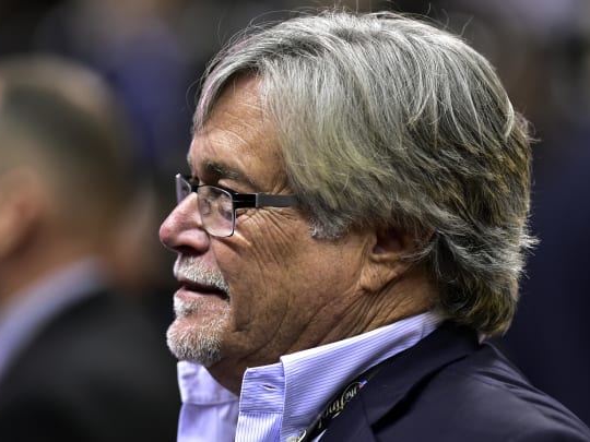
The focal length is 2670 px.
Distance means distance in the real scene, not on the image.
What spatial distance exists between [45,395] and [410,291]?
3.65m

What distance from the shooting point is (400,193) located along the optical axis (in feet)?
20.0

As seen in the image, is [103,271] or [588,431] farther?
[103,271]

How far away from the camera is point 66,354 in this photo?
10.2 m

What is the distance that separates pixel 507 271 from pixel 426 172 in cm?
43

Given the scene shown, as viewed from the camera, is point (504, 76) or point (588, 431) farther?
point (504, 76)

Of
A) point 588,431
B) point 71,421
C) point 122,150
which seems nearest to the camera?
point 588,431

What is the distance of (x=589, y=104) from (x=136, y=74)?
3.06 m

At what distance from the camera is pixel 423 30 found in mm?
6530

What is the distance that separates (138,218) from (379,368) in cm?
741

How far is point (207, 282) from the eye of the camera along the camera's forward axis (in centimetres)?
636

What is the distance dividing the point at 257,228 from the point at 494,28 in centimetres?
872

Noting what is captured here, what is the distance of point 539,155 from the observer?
47.1 feet

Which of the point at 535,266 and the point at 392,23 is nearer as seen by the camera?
the point at 392,23

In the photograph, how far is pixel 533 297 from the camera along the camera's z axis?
1213 centimetres

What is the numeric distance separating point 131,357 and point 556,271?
267cm

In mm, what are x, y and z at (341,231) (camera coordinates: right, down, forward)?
(108, 25, 6181)

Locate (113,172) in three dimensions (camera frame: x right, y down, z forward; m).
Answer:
(-0.81, -0.21, 11.81)

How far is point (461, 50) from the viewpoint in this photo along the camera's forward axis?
638 cm

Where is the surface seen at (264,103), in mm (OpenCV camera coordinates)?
(-71, -278, 6277)

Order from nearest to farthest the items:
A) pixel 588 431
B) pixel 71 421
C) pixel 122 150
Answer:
pixel 588 431 → pixel 71 421 → pixel 122 150

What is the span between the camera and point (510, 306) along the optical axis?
6.50 metres

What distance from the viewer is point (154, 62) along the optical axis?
56.1 ft
